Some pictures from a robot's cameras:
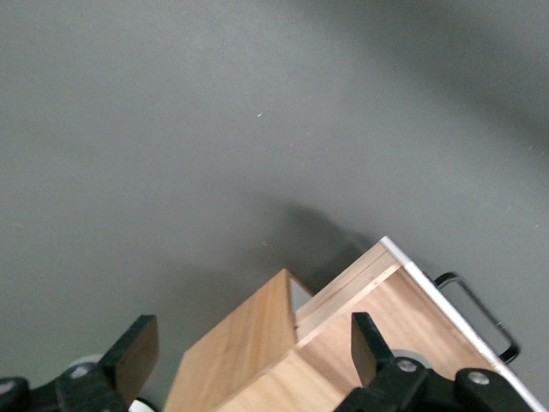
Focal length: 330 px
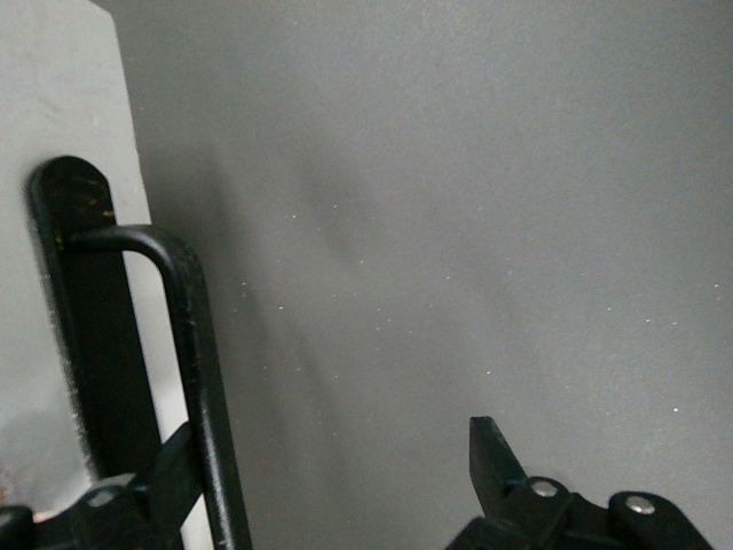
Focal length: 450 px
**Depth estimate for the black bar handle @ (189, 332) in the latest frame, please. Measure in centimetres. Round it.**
13 cm.

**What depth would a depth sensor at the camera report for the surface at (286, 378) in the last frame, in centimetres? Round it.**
30 cm.

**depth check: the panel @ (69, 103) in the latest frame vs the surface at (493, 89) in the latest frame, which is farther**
The surface at (493, 89) in the latest frame.

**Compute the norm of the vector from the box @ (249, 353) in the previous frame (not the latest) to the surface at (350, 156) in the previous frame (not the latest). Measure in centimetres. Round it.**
32 cm.

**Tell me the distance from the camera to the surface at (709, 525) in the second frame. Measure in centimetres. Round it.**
28 cm.

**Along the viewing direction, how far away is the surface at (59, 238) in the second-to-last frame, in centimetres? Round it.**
55 cm.

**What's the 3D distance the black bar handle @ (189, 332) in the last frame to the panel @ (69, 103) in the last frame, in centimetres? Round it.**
9 cm.

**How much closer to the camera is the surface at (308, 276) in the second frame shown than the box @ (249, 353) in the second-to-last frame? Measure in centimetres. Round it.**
15 cm.

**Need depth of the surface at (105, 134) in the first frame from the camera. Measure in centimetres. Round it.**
50 cm.

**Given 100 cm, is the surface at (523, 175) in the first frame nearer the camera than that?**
Yes.

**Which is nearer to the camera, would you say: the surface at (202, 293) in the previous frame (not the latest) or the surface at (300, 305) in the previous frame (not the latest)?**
The surface at (300, 305) in the previous frame (not the latest).

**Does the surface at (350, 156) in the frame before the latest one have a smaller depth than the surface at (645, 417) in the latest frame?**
No.

